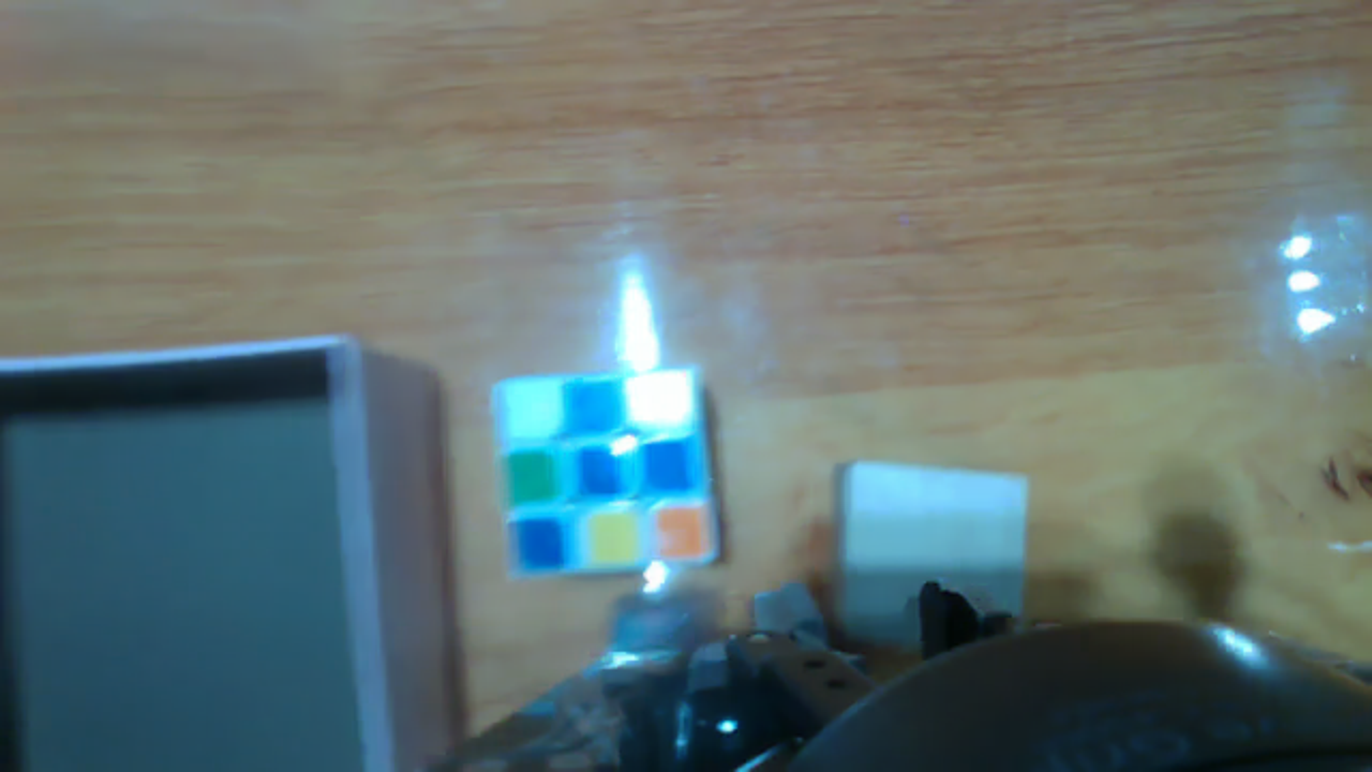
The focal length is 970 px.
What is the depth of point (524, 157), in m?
0.328
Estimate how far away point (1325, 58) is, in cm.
32.3
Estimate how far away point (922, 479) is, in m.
0.271
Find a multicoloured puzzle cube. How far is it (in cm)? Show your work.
Position in the image: (597, 432)
Opposite edges: (503, 481), (708, 460)
Apparent size = sqrt((708 - 503)**2 + (481 - 460)**2) = 206 px
Actual size ~ 5.7 cm
Depth = focal length * actual size / apparent size = 970 * 5.7 / 206 = 26.8 cm
